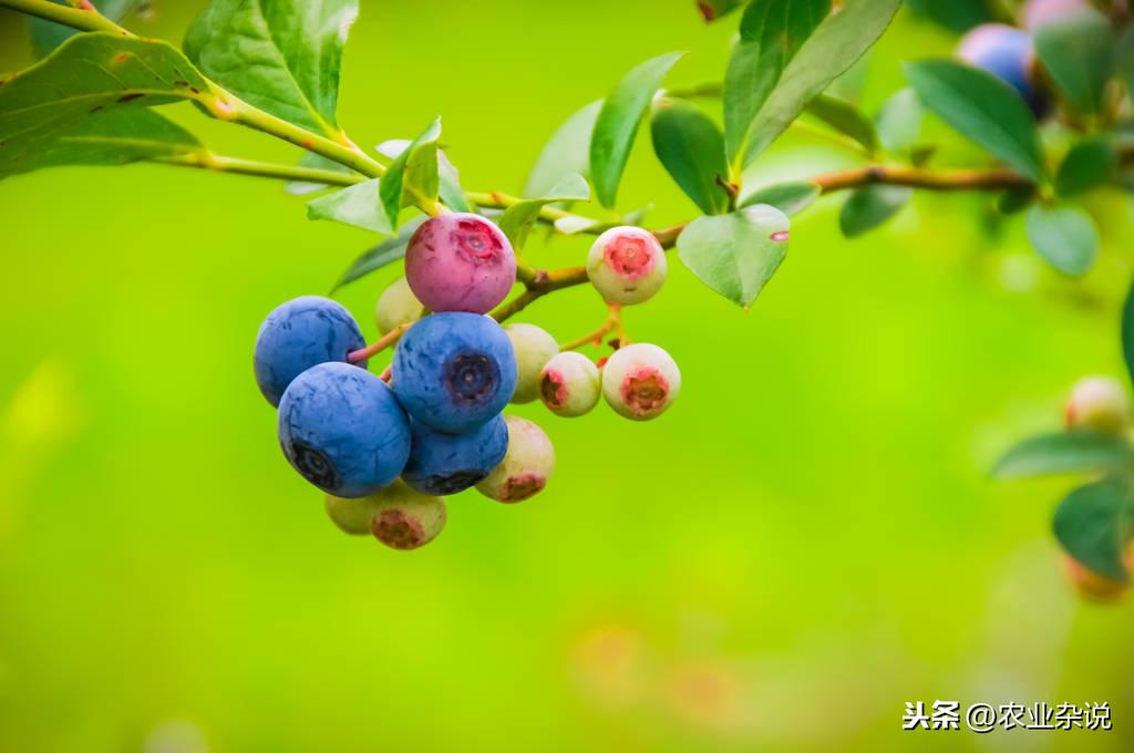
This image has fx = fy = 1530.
Measure the width of the pink blueberry at pixel (460,264) from the image. (in cm) Leave out the unit. 1.2
Please tell me whether the ripe blue blueberry at pixel (343,430) or the green leaf at pixel (624,124) is farther from the camera. green leaf
I want to know how far the pink blueberry at pixel (460,264) is from the cluster of blueberries at pixel (447,380). (in cm) Leave out the unit. 1.3
How wide must the gripper open to fit around the ripe blue blueberry at pixel (343,430), in cm? Leave out the unit. 1.6
Longest side of the cluster of blueberries at pixel (447,380) — how long, in cm? Leave out the unit. 4.8
